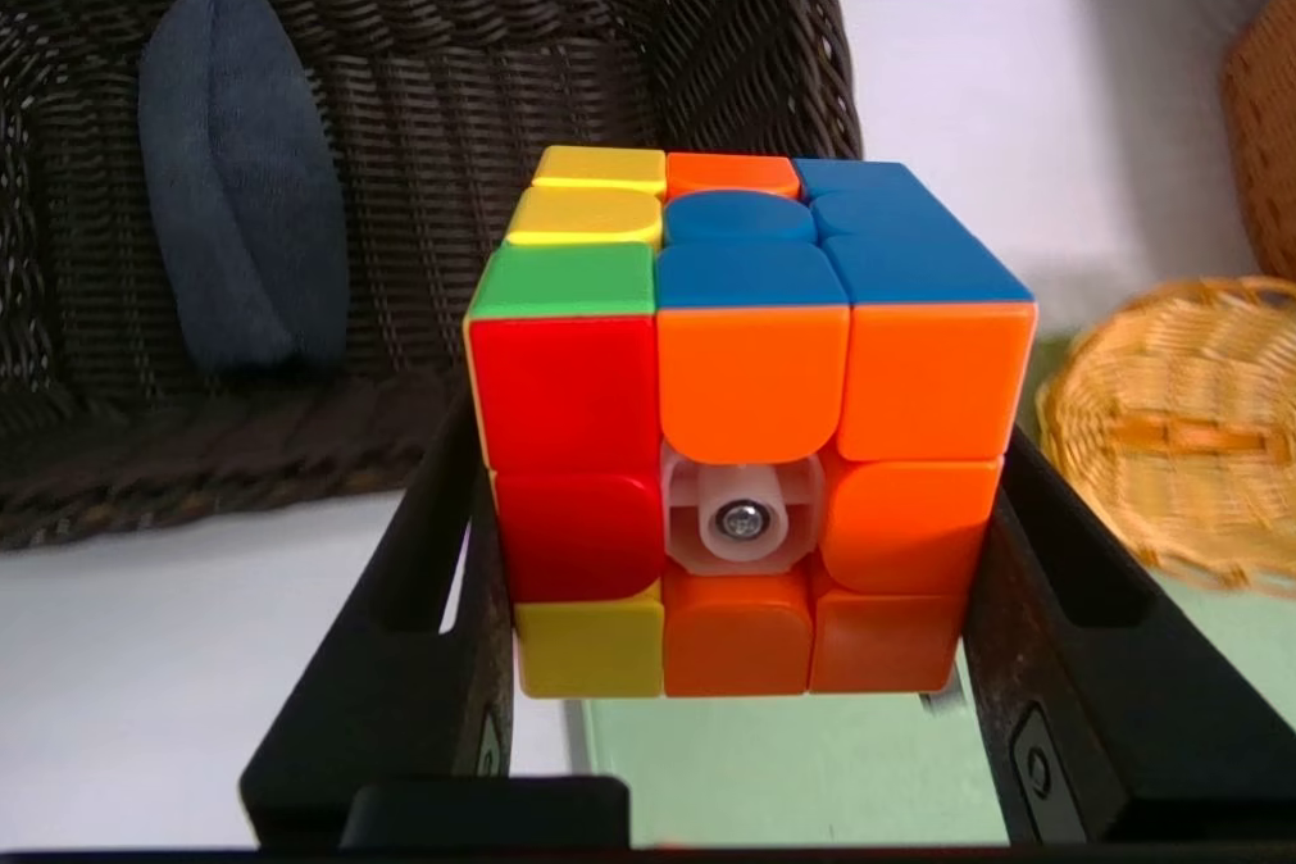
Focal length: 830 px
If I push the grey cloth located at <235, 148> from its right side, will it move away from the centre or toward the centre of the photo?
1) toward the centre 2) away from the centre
2) away from the centre

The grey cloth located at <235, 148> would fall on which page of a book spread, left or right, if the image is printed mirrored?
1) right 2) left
1) right

